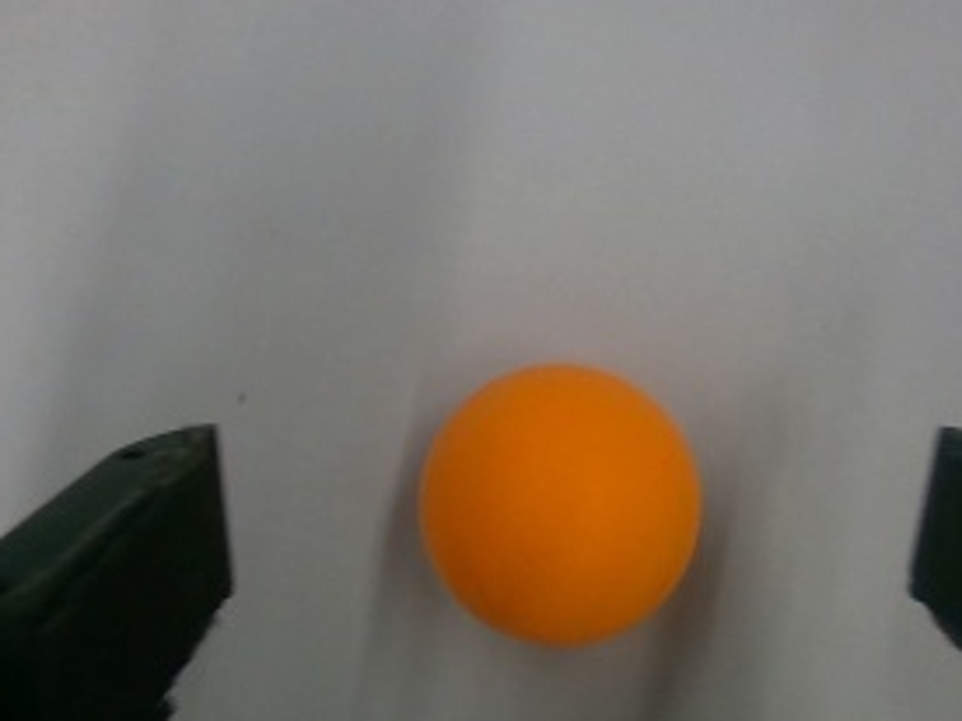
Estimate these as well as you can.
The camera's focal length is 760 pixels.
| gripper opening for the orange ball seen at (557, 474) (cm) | 3.9 |
